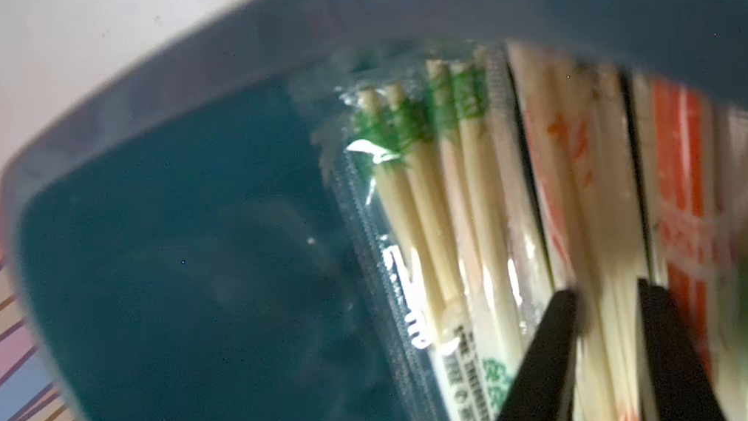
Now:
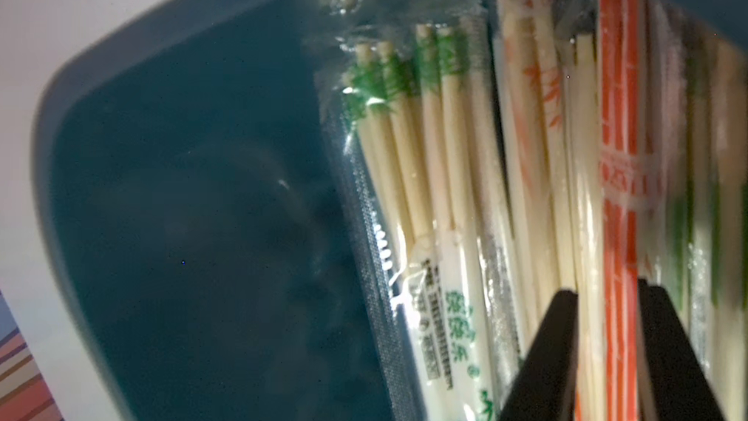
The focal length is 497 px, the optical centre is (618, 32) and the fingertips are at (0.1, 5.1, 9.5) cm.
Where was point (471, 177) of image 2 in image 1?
[502, 234]
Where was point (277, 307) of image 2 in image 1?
[315, 367]
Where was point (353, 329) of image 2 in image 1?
[390, 393]
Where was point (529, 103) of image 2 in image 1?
[558, 166]
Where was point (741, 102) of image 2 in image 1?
out of view
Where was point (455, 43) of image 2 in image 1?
[472, 80]
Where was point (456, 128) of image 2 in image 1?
[480, 181]
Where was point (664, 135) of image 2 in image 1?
[733, 190]
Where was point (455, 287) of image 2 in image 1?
[492, 354]
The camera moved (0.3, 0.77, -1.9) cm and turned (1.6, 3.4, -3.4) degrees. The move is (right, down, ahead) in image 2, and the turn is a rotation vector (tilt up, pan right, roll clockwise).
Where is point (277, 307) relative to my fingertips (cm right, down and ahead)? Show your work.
Match in image 1: (315, 367)
Lens distortion: small
Corrected for the turn = (315, 367) rotated by (-1.6, -3.4, 3.4) degrees = (245, 381)
Disparity in y = 381 - 307 = 74 px
Pixels from centre = 381 - 32 = 349 px
Depth = (focal length × move down - pixels from centre × move ahead) / disparity = (497 × 0.77 - 349 × (-1.9)) / 74 = (382.69 - (-663.1)) / 74 = 1045.79 / 74 = 14.1 cm
Right of the camera ≈ -9.6 cm
Down from the camera ≈ 7.2 cm
Offset = (right, down, depth) - fingertips = (-9.6, 7.2, 14.1) - (0.1, 5.1, 9.5) = (-9.7, 2.1, 4.6) cm
Would the fingertips close on that exact spot? no
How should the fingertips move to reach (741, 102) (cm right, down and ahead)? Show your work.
Match in image 1: out of view, so can't triangulate
Depth ≈ 9.6 cm
Right of the camera = (x - centre x) × depth / focal length = (741 - 618) × 9.6 / 497 = 2.4 cm
Down from the camera = (y - centre y) × depth / focal length = (102 - 32) × 9.6 / 497 = 1.4 cm
Offset = (right, down, depth) - fingertips = (2.4, 1.4, 9.6) - (0.1, 5.1, 9.5) = (2.3, -3.7, 0.1) cm
Would the fingertips close on that exact spot? no
